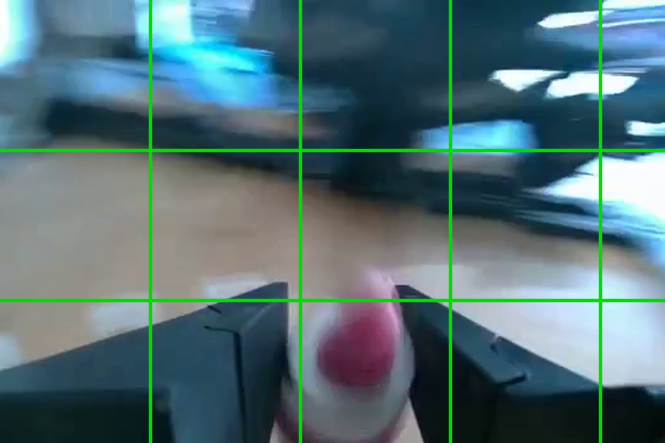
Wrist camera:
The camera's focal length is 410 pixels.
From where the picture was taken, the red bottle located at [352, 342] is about 7.8 cm away.
